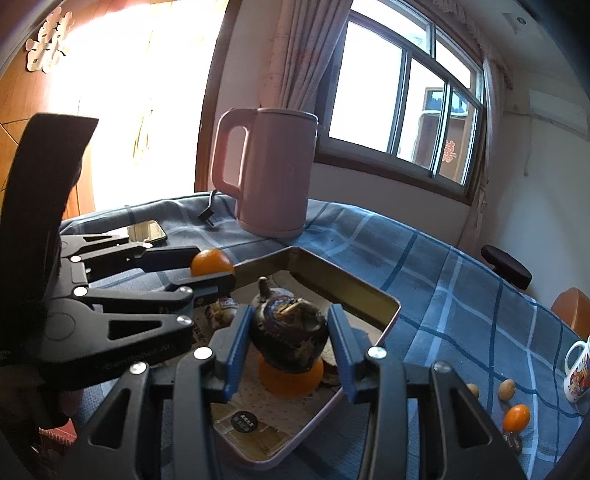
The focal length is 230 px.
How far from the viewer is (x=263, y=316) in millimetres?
107

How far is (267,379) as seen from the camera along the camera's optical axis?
14.1 cm

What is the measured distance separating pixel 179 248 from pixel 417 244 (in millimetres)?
387

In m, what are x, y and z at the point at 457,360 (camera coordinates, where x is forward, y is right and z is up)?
(0.185, 0.197, -0.125)

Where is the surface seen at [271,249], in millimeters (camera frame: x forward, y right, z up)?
(359, -26, 5)

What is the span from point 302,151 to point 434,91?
178.1 cm

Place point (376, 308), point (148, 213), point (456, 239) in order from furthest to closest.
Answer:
point (456, 239) → point (148, 213) → point (376, 308)

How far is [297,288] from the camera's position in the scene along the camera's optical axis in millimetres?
274

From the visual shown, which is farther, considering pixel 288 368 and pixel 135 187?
pixel 135 187

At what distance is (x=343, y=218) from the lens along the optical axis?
1.473ft

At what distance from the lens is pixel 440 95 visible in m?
1.18

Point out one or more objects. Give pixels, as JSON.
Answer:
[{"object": "dark water chestnut", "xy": [290, 332]}]

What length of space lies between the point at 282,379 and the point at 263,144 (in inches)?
13.43

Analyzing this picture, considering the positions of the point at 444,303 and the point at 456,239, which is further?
the point at 456,239

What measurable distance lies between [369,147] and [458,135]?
47.96 inches

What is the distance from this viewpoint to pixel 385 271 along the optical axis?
344 millimetres

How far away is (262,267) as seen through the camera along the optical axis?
0.25m

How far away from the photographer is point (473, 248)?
1.75 m
